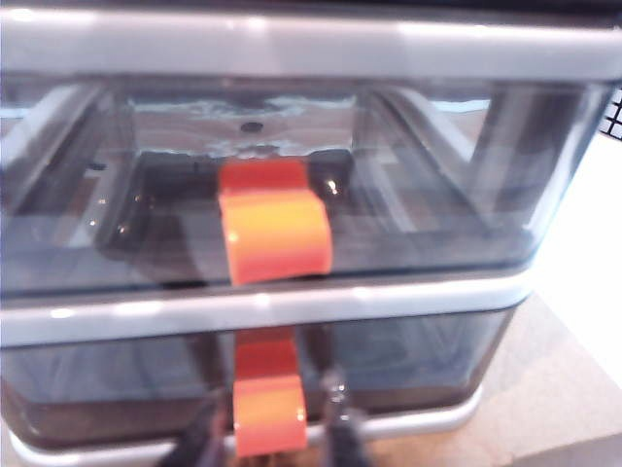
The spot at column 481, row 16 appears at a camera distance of 7.6 centimetres.
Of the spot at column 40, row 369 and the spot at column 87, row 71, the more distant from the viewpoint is the spot at column 40, row 369.
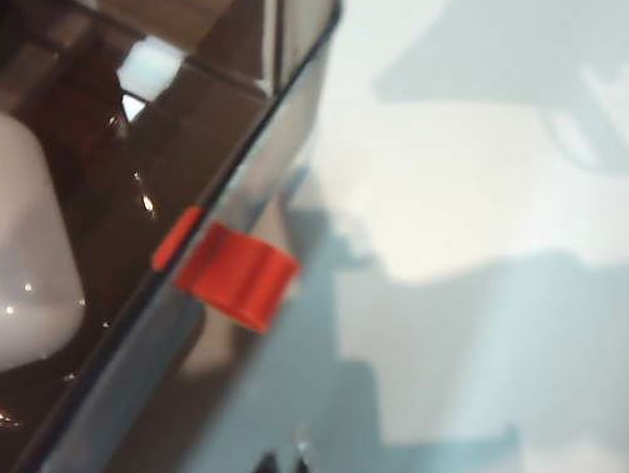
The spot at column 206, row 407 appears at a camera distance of 21.4 centimetres.
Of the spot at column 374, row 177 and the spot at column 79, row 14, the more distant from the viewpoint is the spot at column 374, row 177.
